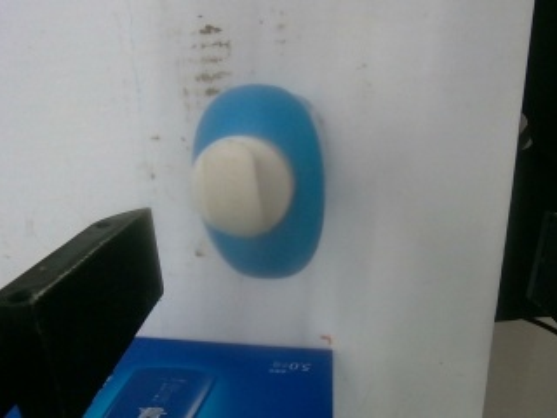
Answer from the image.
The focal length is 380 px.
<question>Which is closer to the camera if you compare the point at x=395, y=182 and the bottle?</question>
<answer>The bottle</answer>
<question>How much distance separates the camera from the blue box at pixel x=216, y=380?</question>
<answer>30.2 centimeters</answer>
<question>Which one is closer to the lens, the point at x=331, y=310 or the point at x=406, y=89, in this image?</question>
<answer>The point at x=406, y=89</answer>
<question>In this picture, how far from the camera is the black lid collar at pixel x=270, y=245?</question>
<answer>Not in frame</answer>
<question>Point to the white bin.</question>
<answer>Not in view</answer>
